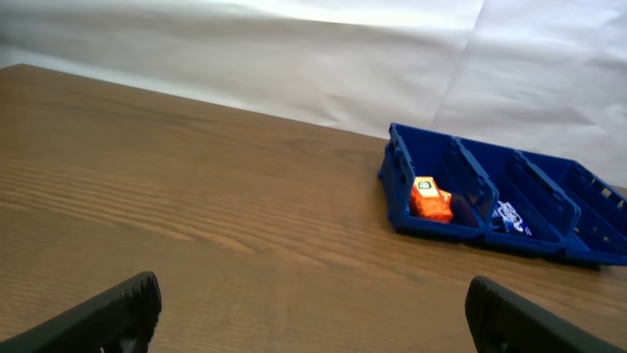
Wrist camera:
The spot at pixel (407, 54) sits 53 centimeters from the camera.
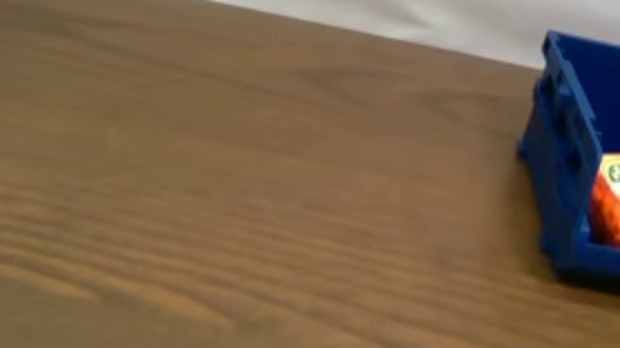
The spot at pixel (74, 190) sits 39 centimeters from the camera.
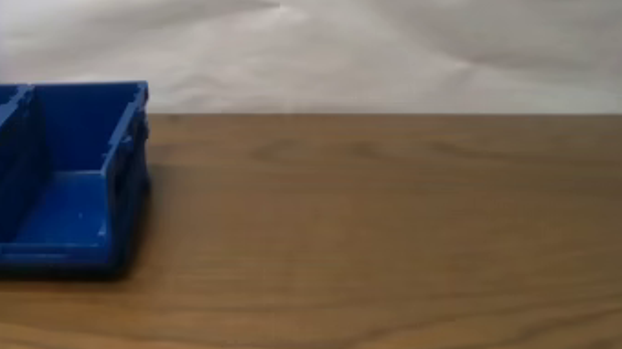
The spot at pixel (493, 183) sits 51 centimeters from the camera.
